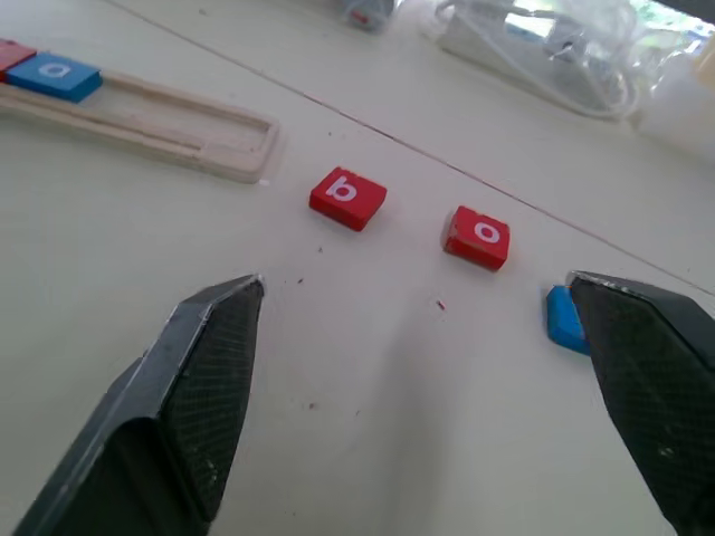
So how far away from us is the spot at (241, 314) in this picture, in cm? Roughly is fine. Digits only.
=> 9
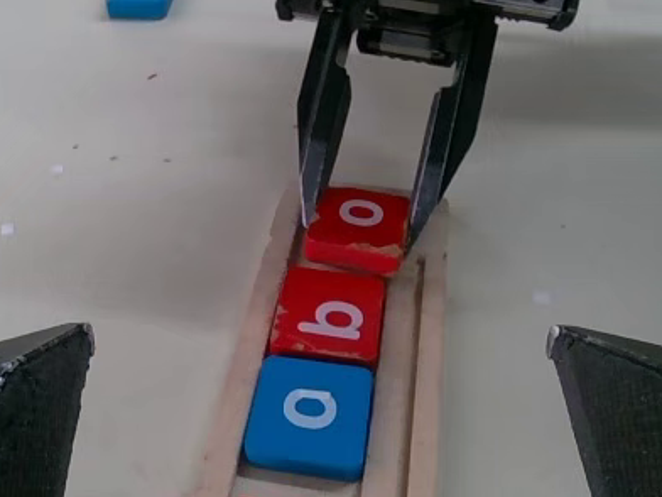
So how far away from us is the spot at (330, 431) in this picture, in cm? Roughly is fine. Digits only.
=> 17
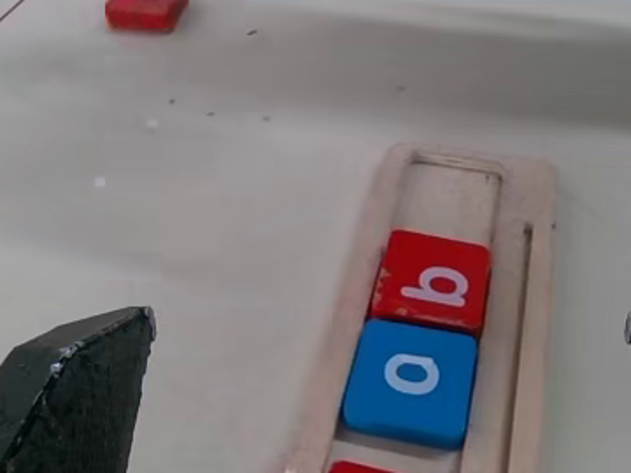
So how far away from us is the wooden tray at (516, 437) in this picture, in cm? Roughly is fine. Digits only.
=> 17
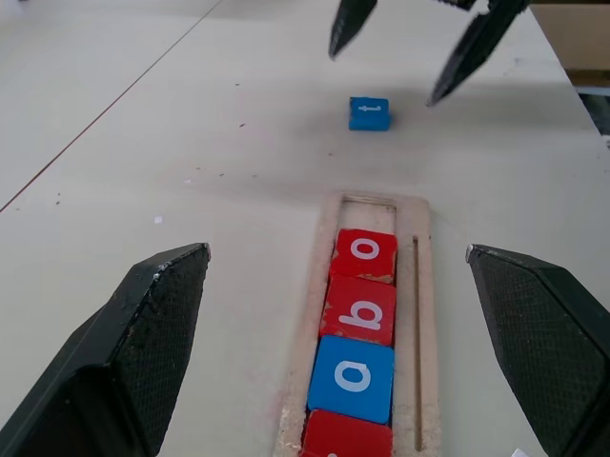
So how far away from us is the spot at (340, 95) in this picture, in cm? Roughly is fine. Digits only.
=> 31
